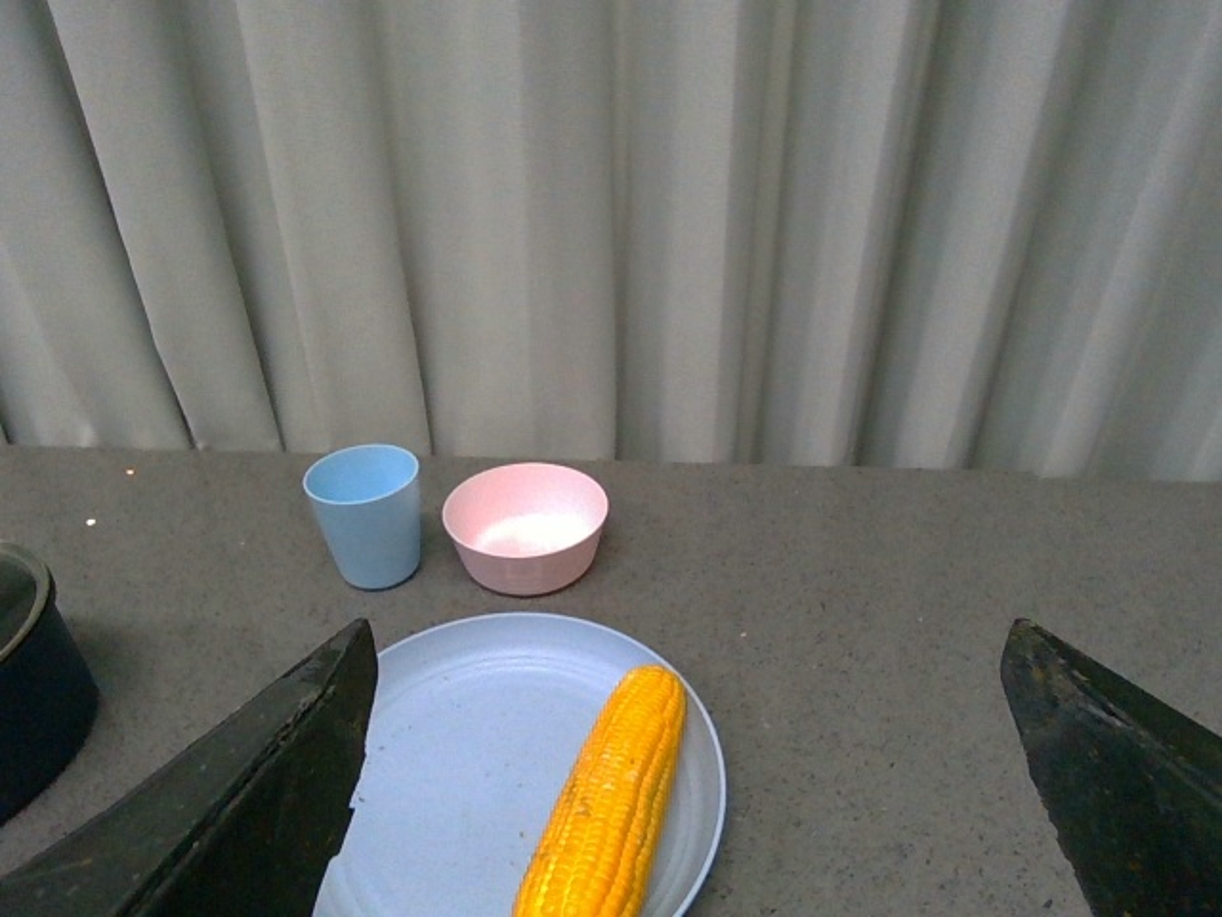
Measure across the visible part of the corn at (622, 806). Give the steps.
Actual size ≈ 4.7 cm
Endpoints: (568, 783), (663, 823)
Apparent size = sqrt((663 - 568)^2 + (823 - 783)^2) = 103 px
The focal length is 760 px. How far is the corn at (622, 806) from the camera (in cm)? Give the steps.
Depth = focal length * actual size / apparent size = 760 * 4.7 / 103 = 34.7 cm
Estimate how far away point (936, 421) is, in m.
0.684
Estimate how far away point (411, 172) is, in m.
0.596
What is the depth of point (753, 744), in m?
0.430
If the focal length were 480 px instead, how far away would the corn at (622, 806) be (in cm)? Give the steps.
Depth = focal length * actual size / apparent size = 480 * 4.7 / 103 = 21.9 cm
